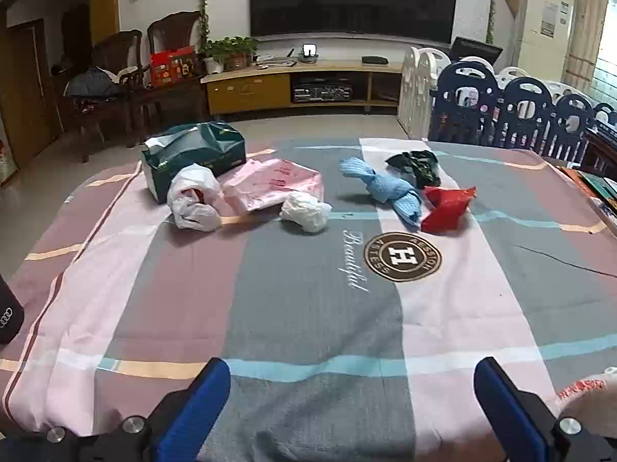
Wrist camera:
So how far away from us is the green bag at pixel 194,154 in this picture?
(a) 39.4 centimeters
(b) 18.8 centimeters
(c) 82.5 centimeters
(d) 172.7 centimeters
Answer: (a) 39.4 centimeters
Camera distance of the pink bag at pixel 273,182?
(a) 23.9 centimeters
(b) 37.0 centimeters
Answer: (b) 37.0 centimeters
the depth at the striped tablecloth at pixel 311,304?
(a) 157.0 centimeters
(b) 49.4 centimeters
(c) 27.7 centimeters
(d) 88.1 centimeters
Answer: (c) 27.7 centimeters
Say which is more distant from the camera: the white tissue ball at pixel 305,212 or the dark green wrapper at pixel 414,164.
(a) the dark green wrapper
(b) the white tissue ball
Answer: (a) the dark green wrapper
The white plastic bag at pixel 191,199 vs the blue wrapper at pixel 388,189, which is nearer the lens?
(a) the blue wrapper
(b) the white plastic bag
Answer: (b) the white plastic bag
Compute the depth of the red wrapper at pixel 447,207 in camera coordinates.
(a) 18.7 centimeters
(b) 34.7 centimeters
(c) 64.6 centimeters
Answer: (b) 34.7 centimeters
